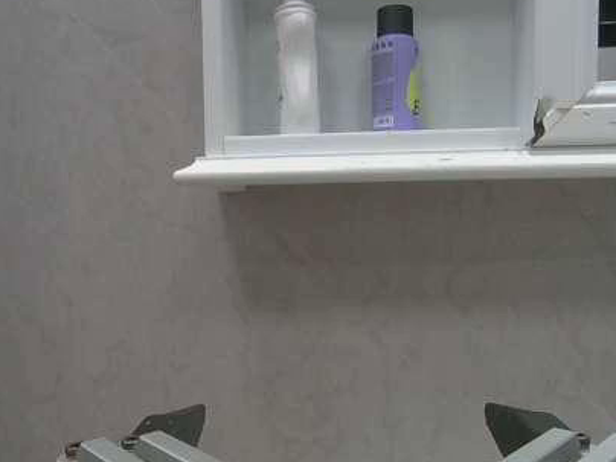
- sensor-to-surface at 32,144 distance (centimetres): 67.6
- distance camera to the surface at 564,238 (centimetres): 59.0
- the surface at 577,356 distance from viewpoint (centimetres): 59.0
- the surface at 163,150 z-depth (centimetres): 65.3
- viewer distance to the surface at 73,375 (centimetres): 67.2
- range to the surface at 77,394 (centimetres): 67.2
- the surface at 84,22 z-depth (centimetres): 66.5
